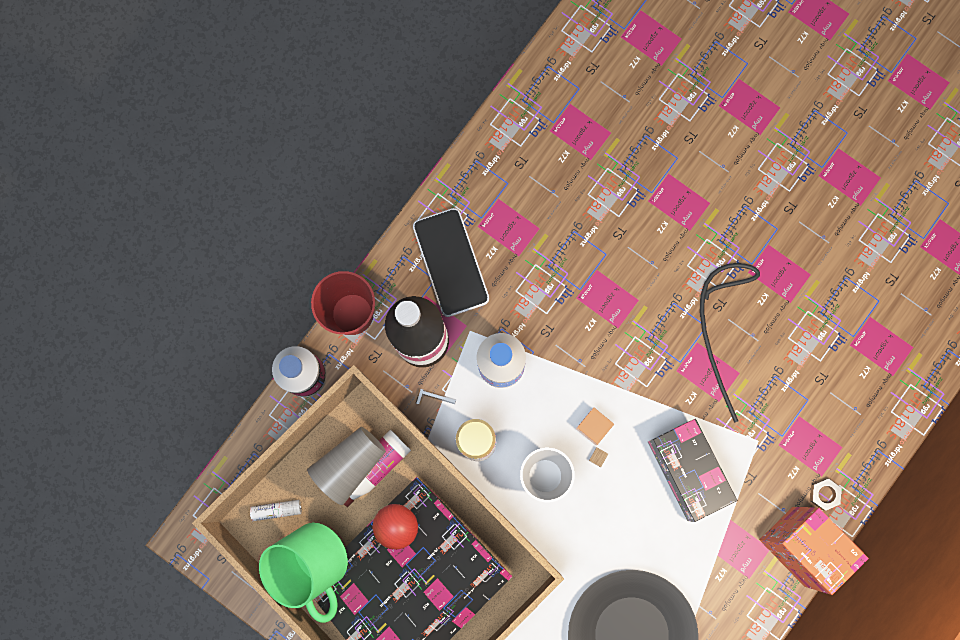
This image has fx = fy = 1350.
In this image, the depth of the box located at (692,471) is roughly 1.8 m.
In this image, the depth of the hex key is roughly 1.9 m.
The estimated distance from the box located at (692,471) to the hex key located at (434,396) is 0.4 m.
